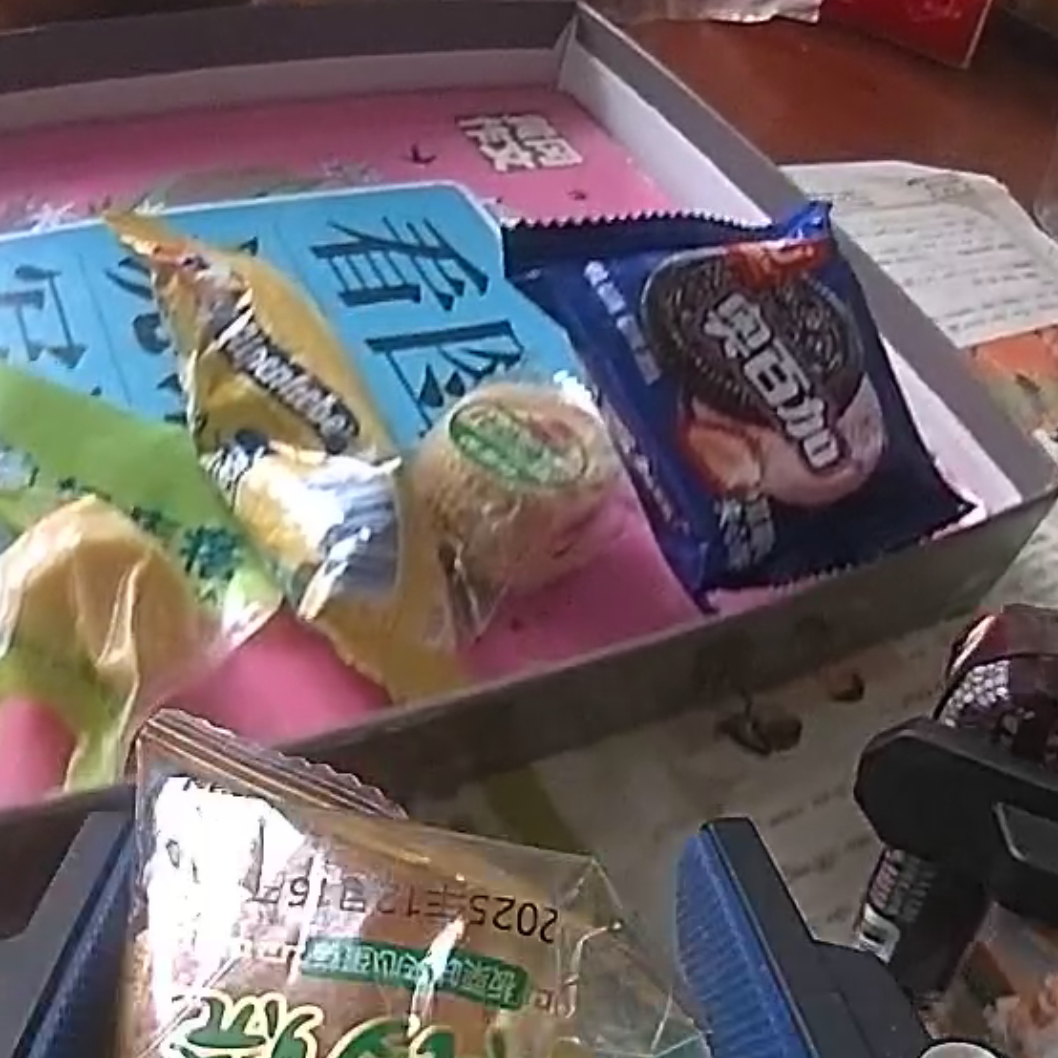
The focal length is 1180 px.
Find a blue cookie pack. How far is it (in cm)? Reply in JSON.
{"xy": [736, 356], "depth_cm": 19.8}
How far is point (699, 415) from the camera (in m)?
0.194
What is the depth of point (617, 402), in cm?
19.6
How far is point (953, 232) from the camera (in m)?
0.370
